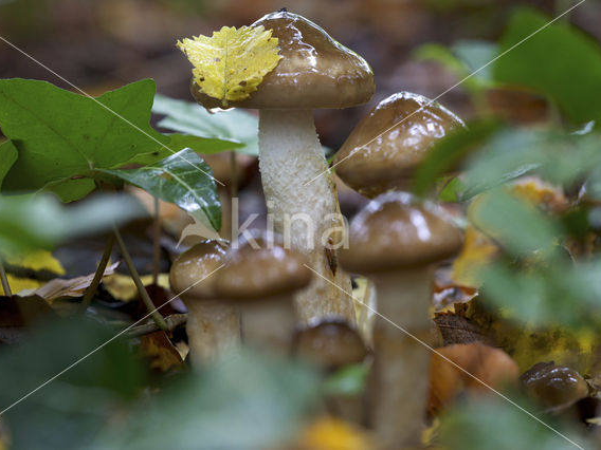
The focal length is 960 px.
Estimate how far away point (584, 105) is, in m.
0.187
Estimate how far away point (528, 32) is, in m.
0.179
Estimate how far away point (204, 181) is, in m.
0.227
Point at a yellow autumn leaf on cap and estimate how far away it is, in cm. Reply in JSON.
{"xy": [232, 60], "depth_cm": 24.1}
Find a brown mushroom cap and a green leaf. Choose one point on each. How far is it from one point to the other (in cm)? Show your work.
Brown mushroom cap: at (306, 70), depth ~ 23.8 cm
Green leaf: at (69, 131), depth ~ 23.5 cm
Gap in the image plane ~ 6.0 cm
Depth gap = 23.8 - 23.5 = 0.3 cm
Distance = sqrt(gap in the image plane**2 + depth gap**2) = sqrt(6.0**2 + 0.3**2) = 6.0 cm
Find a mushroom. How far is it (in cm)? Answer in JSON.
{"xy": [302, 149], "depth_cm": 26.3}
